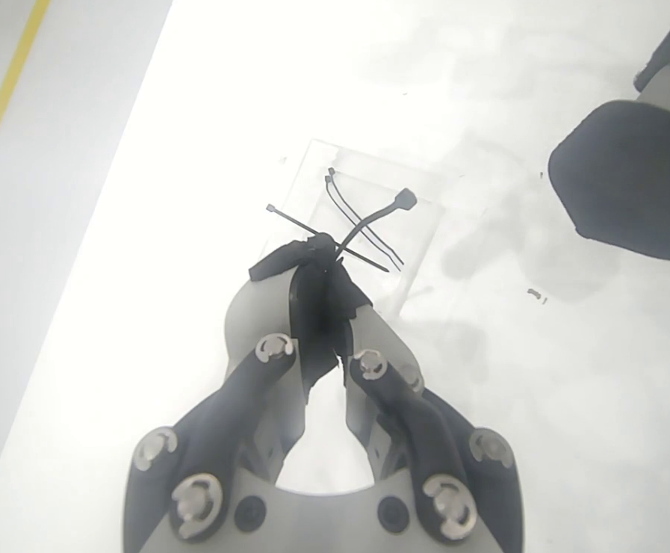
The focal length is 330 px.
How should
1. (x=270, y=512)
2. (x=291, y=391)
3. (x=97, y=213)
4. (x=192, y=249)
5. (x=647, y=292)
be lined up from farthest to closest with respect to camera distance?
(x=97, y=213) > (x=192, y=249) > (x=647, y=292) > (x=291, y=391) > (x=270, y=512)

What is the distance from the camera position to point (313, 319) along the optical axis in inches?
4.71

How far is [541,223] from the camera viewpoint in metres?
0.214

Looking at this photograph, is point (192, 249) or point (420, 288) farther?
point (192, 249)

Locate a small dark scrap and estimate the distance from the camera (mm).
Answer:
[533,291], 211 mm

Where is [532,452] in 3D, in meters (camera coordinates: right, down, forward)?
(0.117, 0.104, 0.201)

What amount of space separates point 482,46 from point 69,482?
502 mm

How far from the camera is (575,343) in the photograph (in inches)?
7.93

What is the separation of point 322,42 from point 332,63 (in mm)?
23

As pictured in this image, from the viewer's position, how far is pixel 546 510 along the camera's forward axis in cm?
19.5

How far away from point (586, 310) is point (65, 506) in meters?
0.452

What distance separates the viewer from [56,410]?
0.319 m

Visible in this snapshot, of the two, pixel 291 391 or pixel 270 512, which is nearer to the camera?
pixel 270 512

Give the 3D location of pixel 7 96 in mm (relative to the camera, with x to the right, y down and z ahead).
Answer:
(-963, -527, 955)

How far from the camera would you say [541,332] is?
0.679 feet

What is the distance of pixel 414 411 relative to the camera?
7.9cm

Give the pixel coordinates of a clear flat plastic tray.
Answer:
[363, 163]

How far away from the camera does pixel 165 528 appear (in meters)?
0.058
